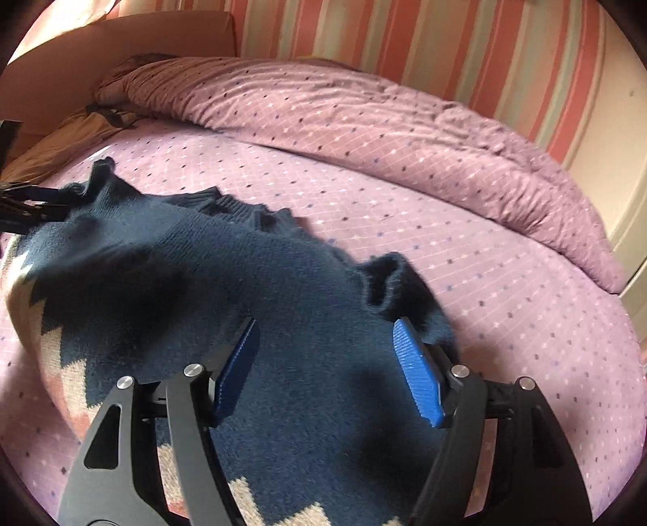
1. Where along the depth axis is point column 305, row 224, counting from the camera?
(1) 45 cm
(2) 32 cm
2
2. Where along the depth axis is point column 497, row 115, counting from the camera?
(1) 134 cm
(2) 91 cm
2
3. Where along the depth axis is point column 252, row 261, counting from the camera?
(1) 20 cm
(2) 8 cm
(3) 13 cm
1
4. Where along the depth axis is point column 156, row 261, counting from the camera?
(1) 13 cm
(2) 18 cm
(3) 9 cm
2
5. Where along the depth axis is point column 461, row 310, counting from the camera?
(1) 26 cm
(2) 44 cm
1
6. Where along the depth axis is point column 202, row 278, counting from the camera?
(1) 18 cm
(2) 10 cm
1
